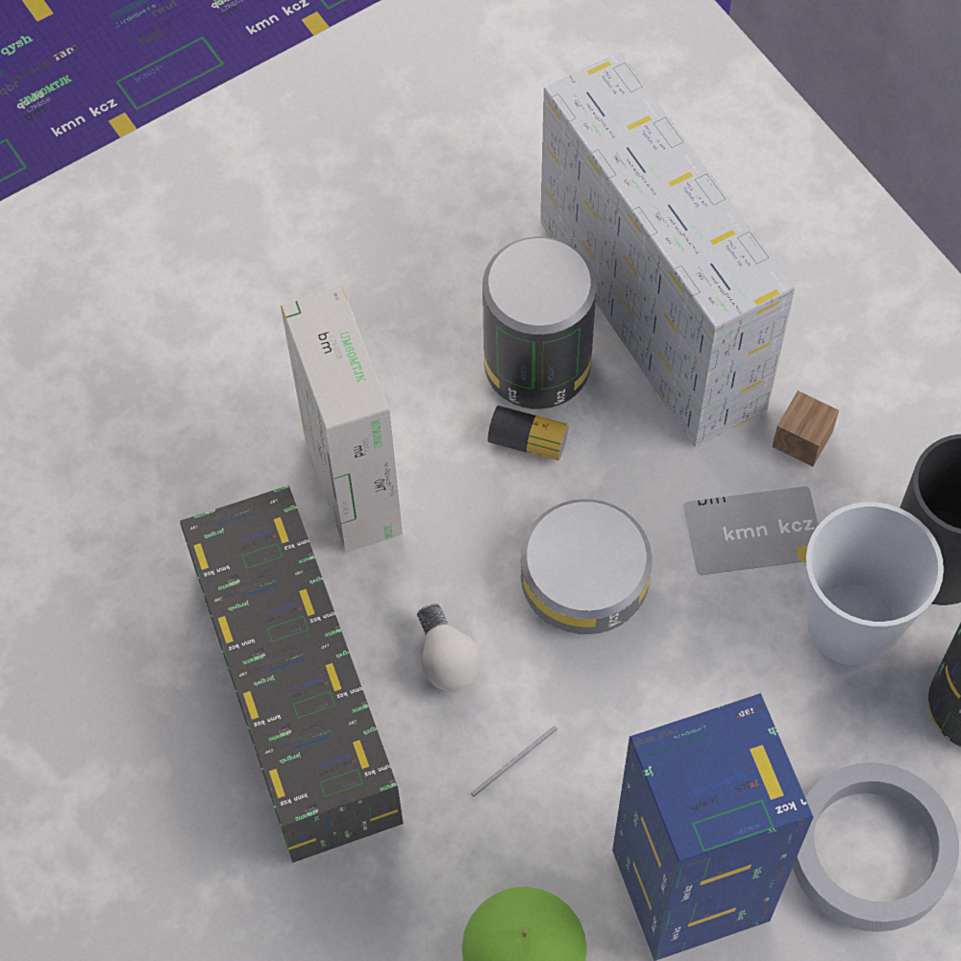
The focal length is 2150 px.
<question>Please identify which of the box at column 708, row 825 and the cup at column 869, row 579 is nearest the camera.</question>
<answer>box</answer>
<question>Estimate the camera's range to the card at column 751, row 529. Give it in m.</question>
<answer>1.43</answer>
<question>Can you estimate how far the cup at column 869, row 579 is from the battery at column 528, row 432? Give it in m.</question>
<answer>0.24</answer>
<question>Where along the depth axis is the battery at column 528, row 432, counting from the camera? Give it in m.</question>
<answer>1.44</answer>
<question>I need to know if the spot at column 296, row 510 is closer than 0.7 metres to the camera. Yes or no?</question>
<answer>No.</answer>
